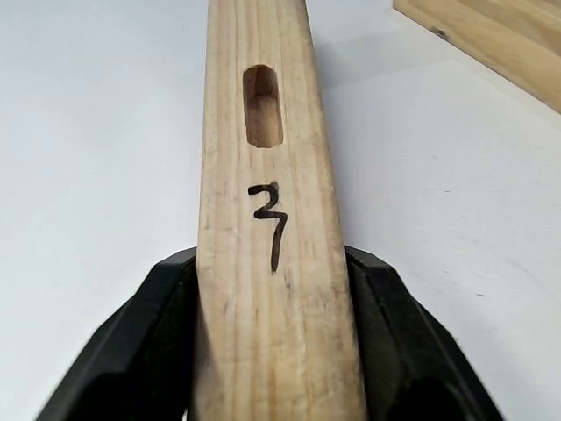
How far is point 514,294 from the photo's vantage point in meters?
0.09

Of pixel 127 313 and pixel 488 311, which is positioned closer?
pixel 127 313

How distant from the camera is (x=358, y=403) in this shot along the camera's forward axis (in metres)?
0.06

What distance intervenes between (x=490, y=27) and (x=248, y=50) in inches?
4.86

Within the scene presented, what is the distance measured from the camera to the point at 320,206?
0.08m

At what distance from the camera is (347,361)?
0.06m

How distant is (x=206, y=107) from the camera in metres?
0.09

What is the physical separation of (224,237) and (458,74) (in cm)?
15.0

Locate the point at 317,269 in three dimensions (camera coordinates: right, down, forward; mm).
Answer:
(10, 10, 69)

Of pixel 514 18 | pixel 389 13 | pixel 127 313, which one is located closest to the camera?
pixel 127 313

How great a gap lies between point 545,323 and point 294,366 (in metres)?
0.09

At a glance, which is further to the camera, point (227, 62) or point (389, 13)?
point (389, 13)

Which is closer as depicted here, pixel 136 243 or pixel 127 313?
pixel 127 313

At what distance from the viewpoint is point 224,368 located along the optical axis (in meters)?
0.06

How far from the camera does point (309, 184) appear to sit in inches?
3.12

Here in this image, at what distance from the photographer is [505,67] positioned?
0.430ft

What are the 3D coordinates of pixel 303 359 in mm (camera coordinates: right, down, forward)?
(5, 29, 61)

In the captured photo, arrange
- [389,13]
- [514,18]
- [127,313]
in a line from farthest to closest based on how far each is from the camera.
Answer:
1. [389,13]
2. [514,18]
3. [127,313]

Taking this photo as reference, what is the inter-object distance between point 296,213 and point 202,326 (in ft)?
0.13

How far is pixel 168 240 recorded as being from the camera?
104 mm

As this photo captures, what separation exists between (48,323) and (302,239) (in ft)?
0.31

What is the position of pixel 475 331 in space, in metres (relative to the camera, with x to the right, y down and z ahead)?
(0.062, 0.033, 0.085)
